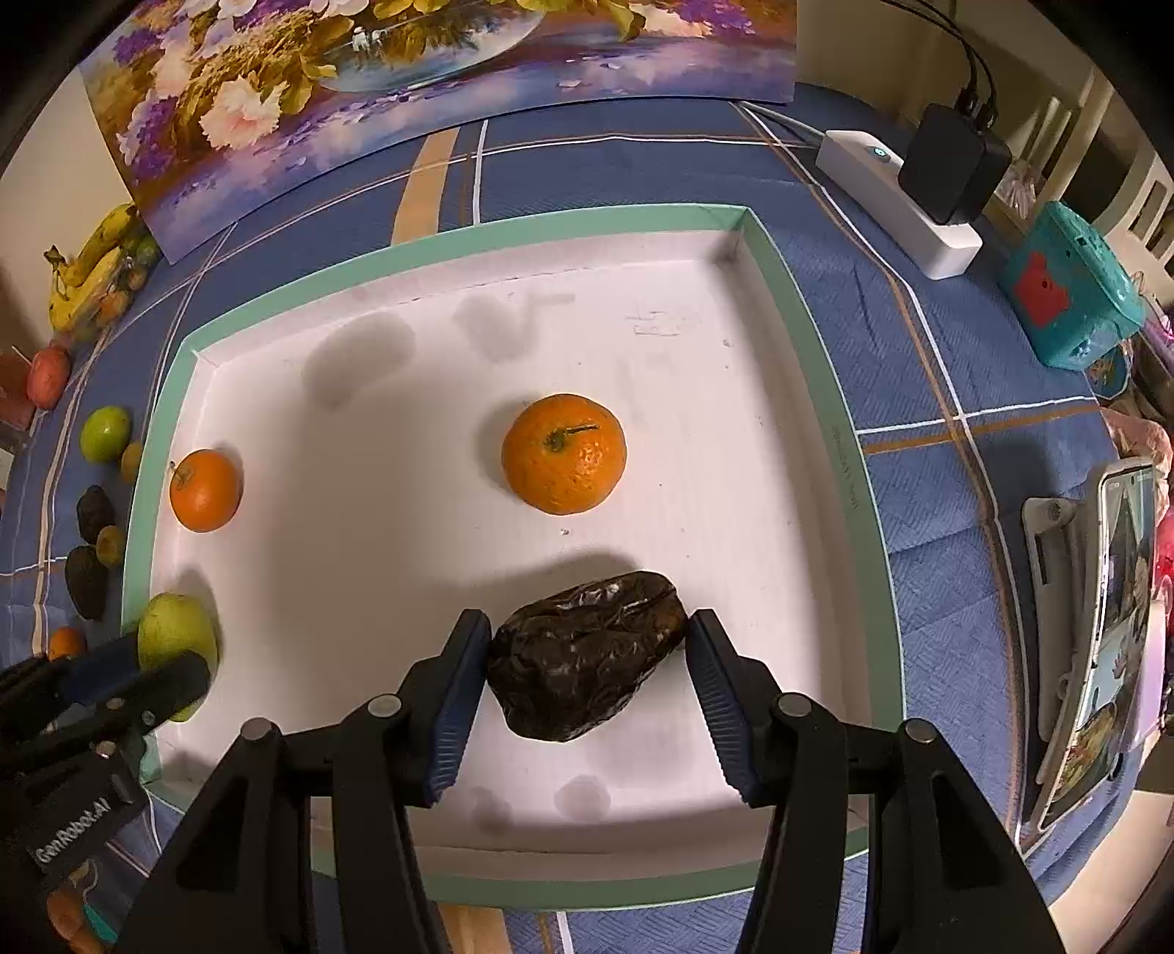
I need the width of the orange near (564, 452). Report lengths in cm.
3.4 cm, roughly.
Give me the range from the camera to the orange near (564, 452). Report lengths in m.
I'd estimate 0.120 m.
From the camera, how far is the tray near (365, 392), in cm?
The camera is 16.5 cm from the tray near (365, 392).
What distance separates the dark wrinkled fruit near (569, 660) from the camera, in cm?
Roughly 9.8 cm from the viewpoint.
